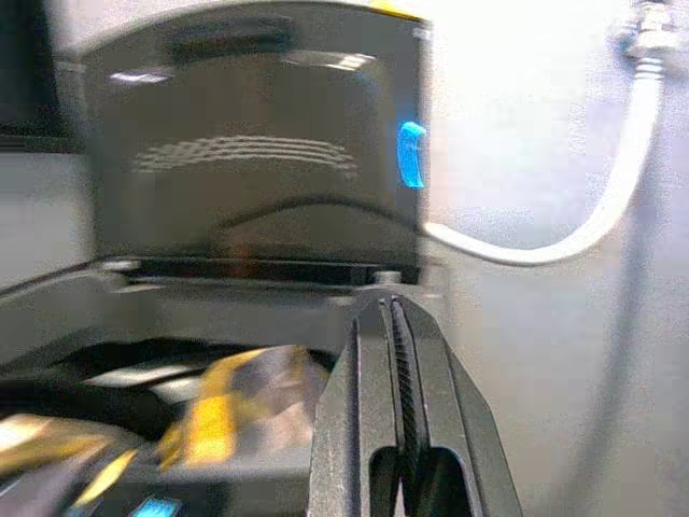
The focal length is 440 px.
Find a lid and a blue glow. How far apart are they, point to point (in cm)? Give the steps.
Lid: pixel (248, 142), depth ≈ 48.9 cm
Blue glow: pixel (410, 134), depth ≈ 46.3 cm
Offset across the image ≈ 17.9 cm
Depth offset = 48.9 − 46.3 = 2.6 cm
Straight-line distance = √(offset across the image² + depth offset²) = √(17.9² + 2.6²) = 18.1 cm
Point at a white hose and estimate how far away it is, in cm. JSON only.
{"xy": [647, 86], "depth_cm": 52.6}
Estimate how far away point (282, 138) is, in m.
0.477
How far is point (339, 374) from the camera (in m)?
0.082
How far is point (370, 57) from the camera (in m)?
0.447
